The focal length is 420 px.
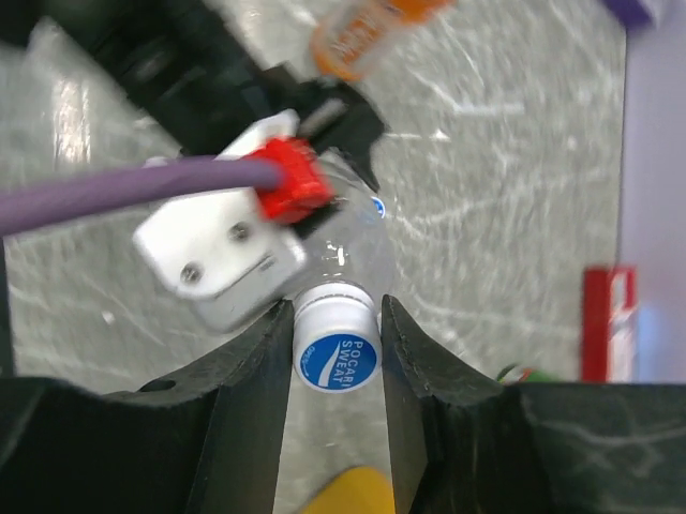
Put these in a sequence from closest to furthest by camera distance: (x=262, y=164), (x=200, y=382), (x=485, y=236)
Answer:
1. (x=200, y=382)
2. (x=262, y=164)
3. (x=485, y=236)

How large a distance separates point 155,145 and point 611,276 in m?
0.549

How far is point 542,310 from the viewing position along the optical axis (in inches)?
21.70

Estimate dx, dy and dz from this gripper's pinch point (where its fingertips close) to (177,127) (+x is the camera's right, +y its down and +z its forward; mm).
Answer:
(-68, -72, 28)

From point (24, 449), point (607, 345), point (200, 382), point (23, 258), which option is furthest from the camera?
point (607, 345)

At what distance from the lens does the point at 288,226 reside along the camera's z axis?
127mm

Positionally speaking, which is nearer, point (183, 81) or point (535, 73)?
point (183, 81)

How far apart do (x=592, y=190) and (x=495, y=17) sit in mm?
256

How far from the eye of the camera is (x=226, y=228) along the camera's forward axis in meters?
0.126

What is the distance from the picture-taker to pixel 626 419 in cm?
3.1

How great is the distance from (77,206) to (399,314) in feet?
0.271

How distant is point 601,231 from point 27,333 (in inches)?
26.28

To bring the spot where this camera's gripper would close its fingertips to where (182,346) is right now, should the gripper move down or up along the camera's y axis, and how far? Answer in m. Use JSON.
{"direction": "down", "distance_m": 0.070}

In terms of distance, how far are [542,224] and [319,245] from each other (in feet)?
1.550

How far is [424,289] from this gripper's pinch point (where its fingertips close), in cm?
35.2

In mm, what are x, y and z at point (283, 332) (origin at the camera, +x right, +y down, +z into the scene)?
(-20, 23, 122)

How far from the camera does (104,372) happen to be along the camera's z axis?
382 millimetres

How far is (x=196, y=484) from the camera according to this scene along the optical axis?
0.065 metres

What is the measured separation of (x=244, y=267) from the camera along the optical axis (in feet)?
0.418

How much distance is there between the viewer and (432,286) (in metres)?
0.491

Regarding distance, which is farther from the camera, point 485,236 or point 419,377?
point 485,236

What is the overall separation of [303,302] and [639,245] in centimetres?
60.2

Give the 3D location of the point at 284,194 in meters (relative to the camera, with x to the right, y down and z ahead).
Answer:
(-0.017, -0.015, 0.105)

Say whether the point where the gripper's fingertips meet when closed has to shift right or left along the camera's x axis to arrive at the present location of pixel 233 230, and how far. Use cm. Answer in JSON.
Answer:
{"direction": "left", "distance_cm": 3.0}

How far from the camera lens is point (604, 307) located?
0.543m

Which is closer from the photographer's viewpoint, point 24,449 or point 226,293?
point 24,449

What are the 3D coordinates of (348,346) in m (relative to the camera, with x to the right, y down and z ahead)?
(-0.001, 0.028, 0.131)
